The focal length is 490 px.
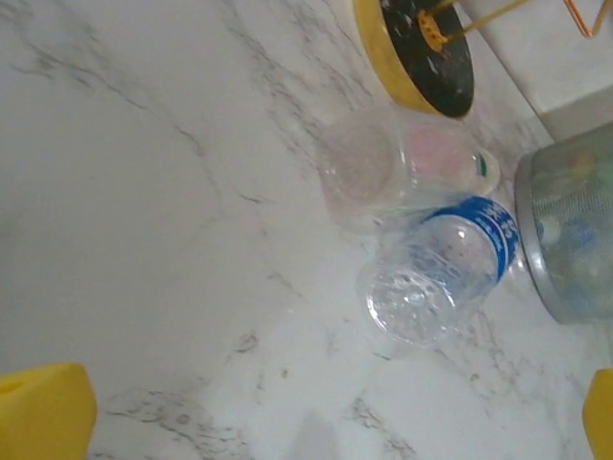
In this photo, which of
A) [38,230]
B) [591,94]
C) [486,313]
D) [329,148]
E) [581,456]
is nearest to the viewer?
[38,230]

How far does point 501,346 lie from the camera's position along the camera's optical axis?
0.419m

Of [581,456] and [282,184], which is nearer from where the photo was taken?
[282,184]

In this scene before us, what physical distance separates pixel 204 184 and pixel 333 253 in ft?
0.295

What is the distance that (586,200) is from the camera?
462 mm

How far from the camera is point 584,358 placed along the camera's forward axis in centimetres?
58.8

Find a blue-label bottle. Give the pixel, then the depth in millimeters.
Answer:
(448,269), 266 millimeters

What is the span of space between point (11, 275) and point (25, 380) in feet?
0.309

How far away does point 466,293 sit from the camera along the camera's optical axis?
0.863ft

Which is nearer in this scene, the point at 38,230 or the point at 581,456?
the point at 38,230

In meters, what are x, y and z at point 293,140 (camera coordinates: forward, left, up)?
(0.281, 0.007, 0.051)

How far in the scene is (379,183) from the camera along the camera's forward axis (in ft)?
0.868

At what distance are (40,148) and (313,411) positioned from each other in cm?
17.0

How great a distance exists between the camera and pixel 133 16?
0.726 feet

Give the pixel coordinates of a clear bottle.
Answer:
[398, 166]

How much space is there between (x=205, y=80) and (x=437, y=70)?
0.224 metres

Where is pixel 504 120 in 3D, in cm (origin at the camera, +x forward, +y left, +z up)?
(55.1, -22.8, 12.6)

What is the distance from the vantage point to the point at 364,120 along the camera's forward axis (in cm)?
27.0

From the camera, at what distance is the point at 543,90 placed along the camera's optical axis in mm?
630
